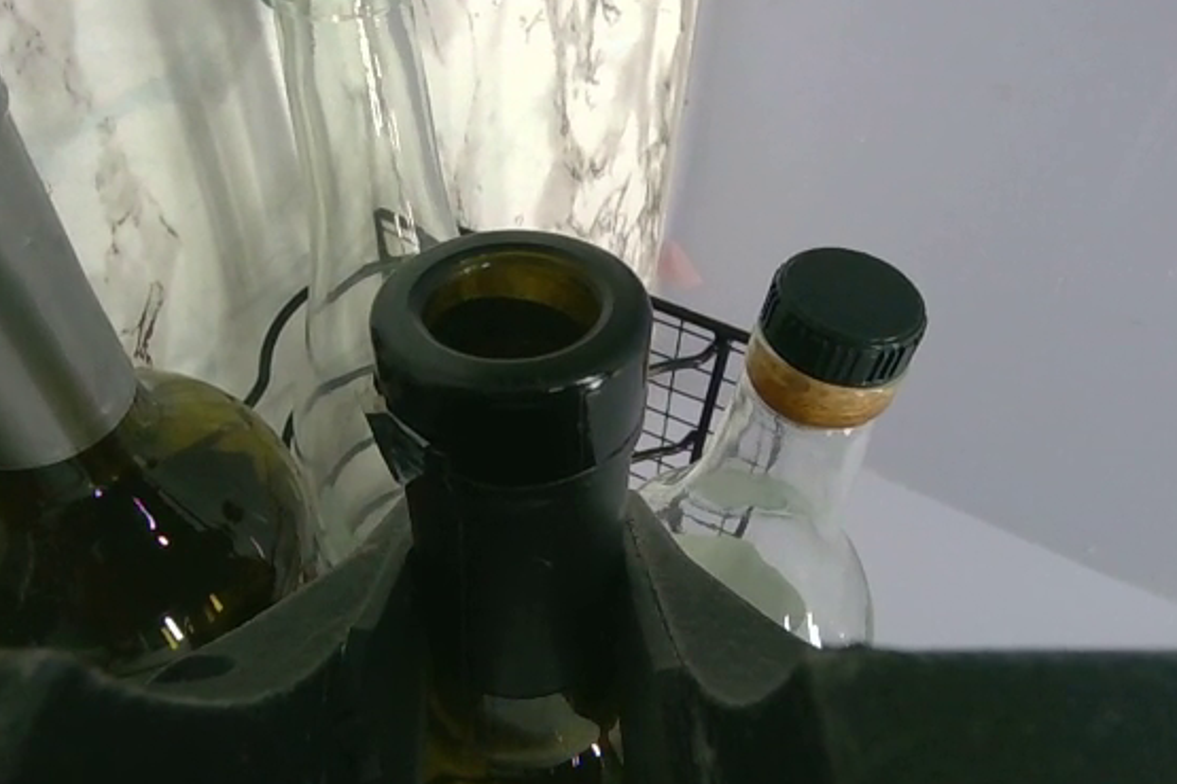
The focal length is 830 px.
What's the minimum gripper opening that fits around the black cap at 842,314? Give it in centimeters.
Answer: 2.8 centimeters
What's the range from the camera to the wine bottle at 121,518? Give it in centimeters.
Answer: 14.5 centimeters
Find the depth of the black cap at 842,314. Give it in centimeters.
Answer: 14.9 centimeters
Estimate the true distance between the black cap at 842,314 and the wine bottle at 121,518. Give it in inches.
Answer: 5.2 inches
